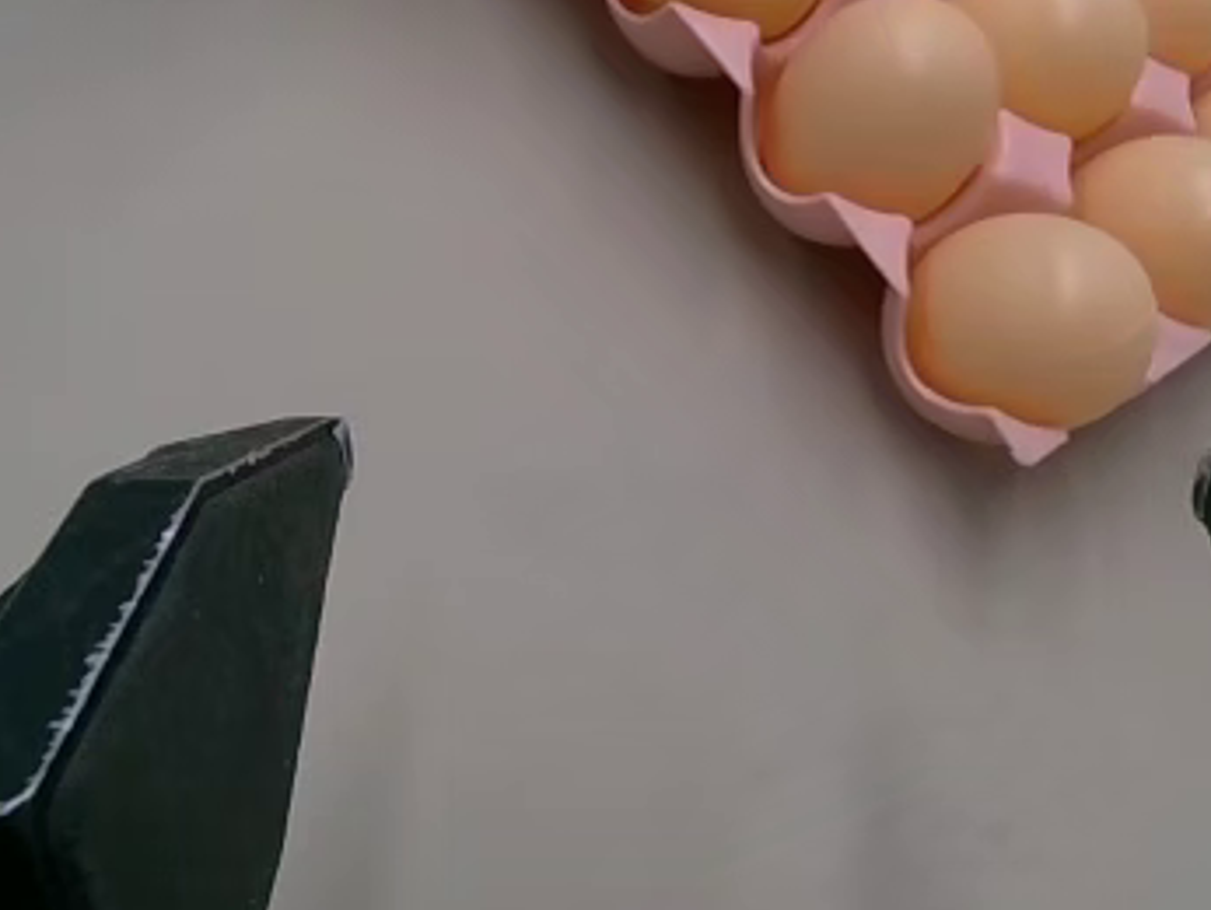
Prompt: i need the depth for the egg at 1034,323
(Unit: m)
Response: Roughly 0.230m.

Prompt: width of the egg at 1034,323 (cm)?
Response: I'd estimate 4.1cm.

